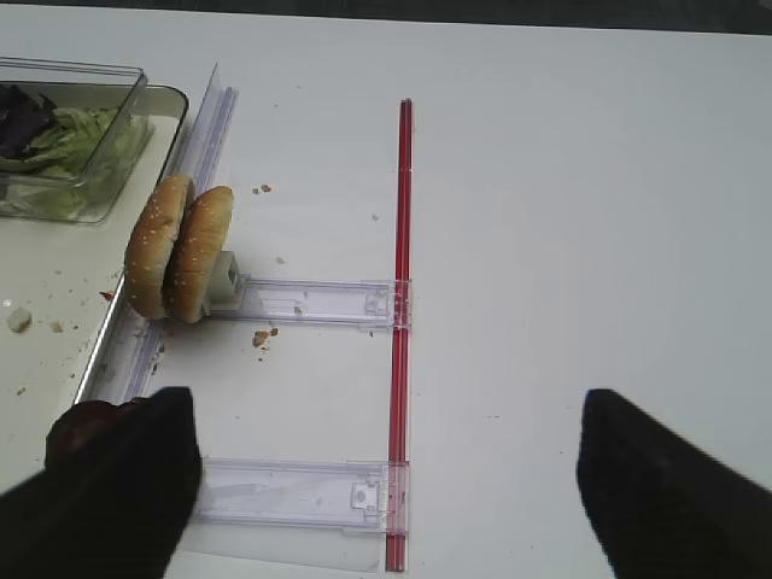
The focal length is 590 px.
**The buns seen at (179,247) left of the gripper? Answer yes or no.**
Yes.

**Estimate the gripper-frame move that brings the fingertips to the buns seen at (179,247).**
11.9 cm to the left, then 3.8 cm down, then 22.2 cm forward.

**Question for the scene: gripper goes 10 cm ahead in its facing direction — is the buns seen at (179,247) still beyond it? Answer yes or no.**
Yes.

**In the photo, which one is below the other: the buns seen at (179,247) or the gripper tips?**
The gripper tips.

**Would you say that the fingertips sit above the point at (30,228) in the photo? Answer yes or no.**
No.

